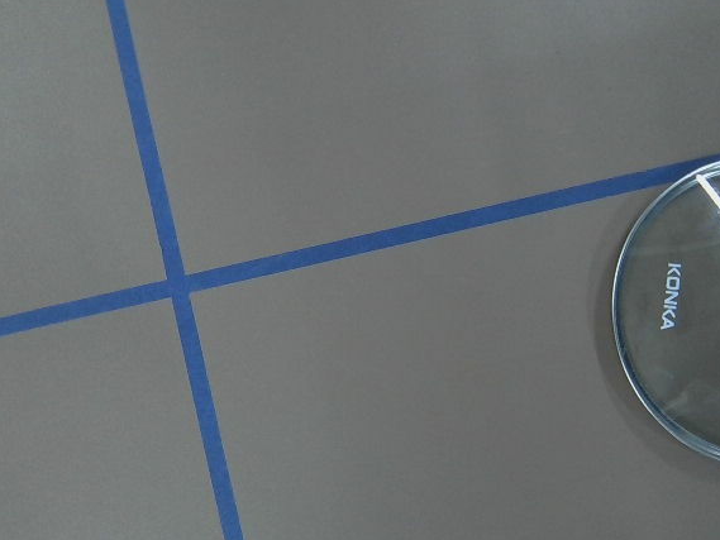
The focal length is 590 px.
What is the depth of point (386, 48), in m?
0.335
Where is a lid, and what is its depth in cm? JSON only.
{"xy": [702, 267], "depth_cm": 33.7}
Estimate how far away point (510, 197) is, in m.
0.335
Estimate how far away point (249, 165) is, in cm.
33.0
